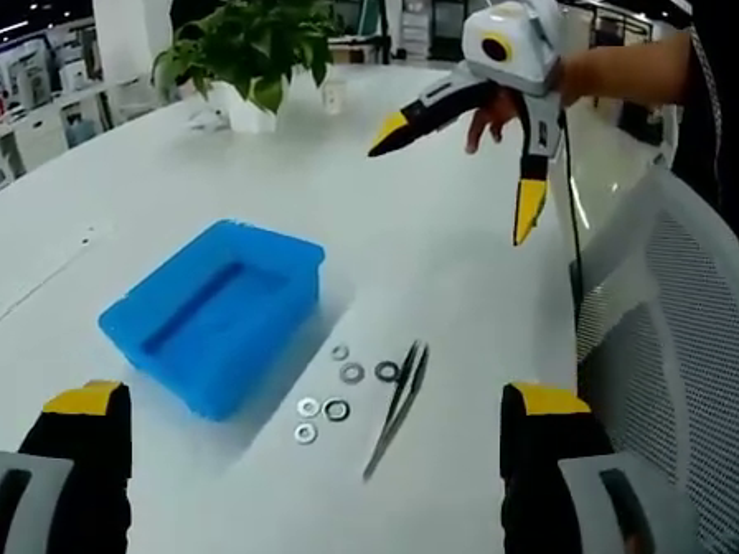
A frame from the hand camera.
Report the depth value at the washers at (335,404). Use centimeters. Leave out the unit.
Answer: 24.1
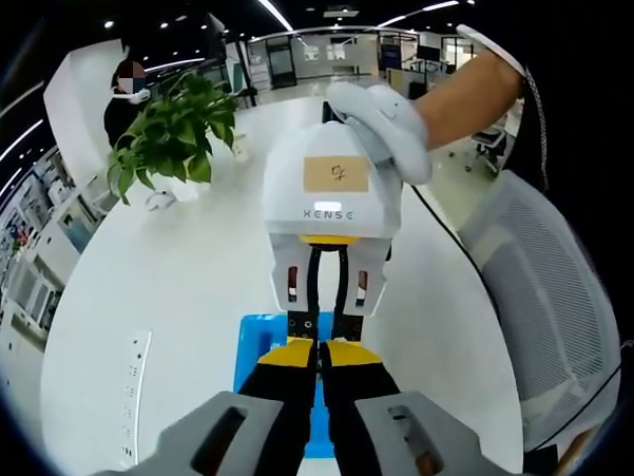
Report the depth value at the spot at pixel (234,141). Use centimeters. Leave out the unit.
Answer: 62.1
